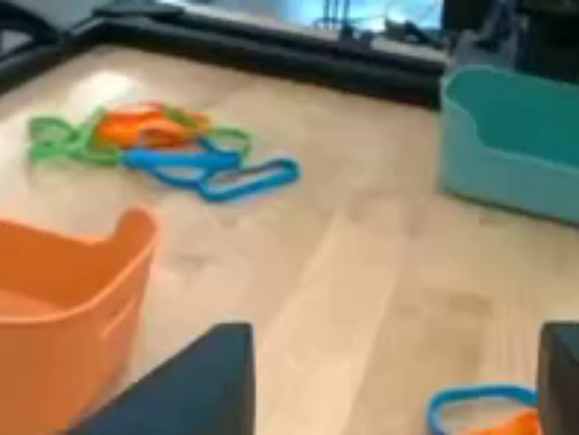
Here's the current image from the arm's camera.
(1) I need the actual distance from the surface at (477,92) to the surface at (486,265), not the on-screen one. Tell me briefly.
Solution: It comes to 6.4 in.
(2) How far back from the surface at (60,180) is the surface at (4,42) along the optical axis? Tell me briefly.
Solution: Depth difference is 7.7 in.
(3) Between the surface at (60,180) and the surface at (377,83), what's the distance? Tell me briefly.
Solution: 11.7 in
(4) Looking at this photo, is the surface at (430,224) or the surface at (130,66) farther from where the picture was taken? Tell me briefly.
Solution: The surface at (130,66).
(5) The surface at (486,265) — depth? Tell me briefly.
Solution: Approximately 20.1 in.
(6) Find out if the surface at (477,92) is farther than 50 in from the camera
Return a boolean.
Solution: False
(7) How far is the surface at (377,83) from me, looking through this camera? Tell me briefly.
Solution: The depth is 29.4 in.
